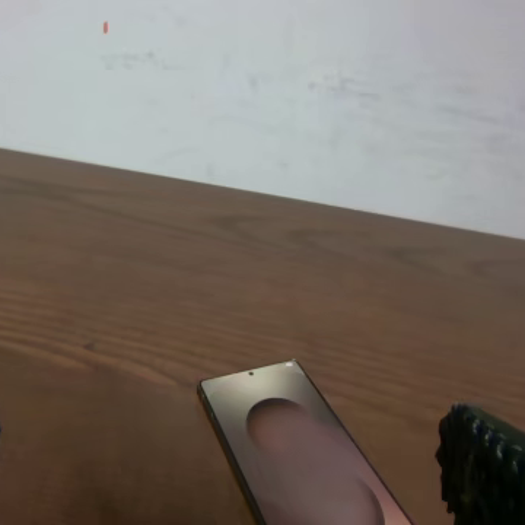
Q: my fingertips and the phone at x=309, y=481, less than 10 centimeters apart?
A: No
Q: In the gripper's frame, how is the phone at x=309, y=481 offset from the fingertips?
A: Right 5.1 centimeters, then down 15.2 centimeters, then forward 11.1 centimeters
